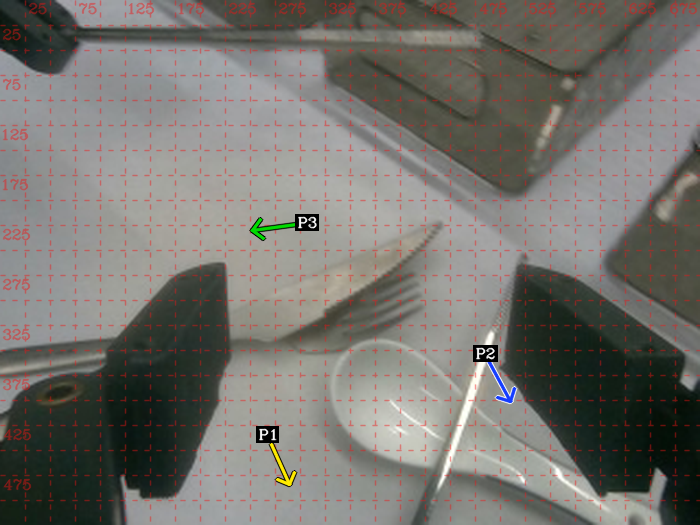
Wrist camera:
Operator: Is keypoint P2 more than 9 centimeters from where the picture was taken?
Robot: yes
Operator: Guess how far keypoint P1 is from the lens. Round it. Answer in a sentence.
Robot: I'd estimate 18 centimeters.
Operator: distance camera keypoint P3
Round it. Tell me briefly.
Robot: Somewhere near 25 centimeters.
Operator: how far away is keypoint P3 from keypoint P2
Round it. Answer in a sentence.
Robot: I'd say 15 centimeters.
